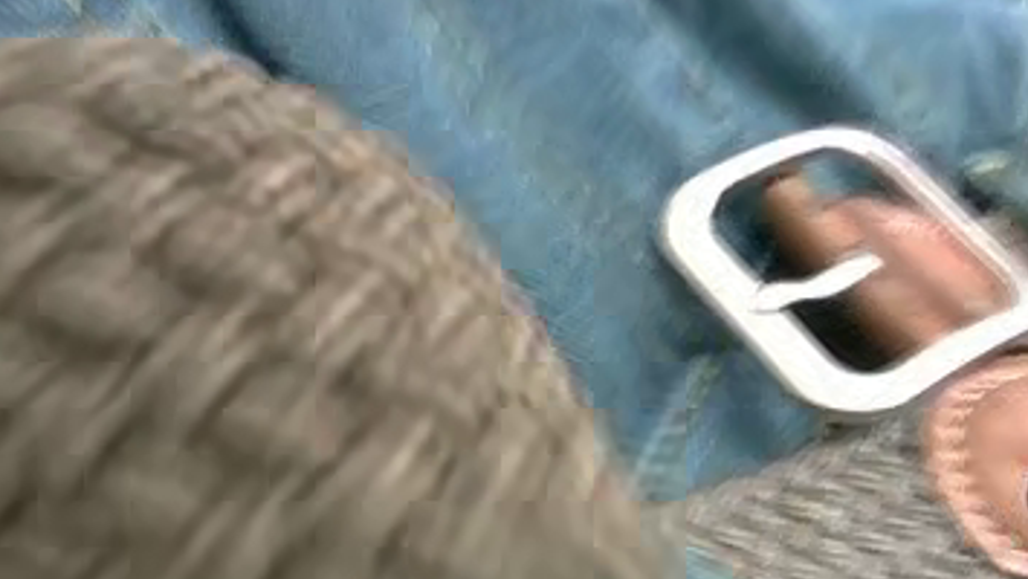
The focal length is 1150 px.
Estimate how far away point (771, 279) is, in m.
0.159
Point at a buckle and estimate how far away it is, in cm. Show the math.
Location: (849, 395)
Endpoints: (746, 151), (951, 375)
Apparent span = √((951 − 746)² + (375 − 151)²) = 304 px
Real span ≈ 4.3 cm
Depth = focal length × real span ÷ apparent span = 1150 × 4.3 ÷ 304 = 16.3 cm
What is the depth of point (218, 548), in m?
0.055
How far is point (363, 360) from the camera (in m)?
0.058
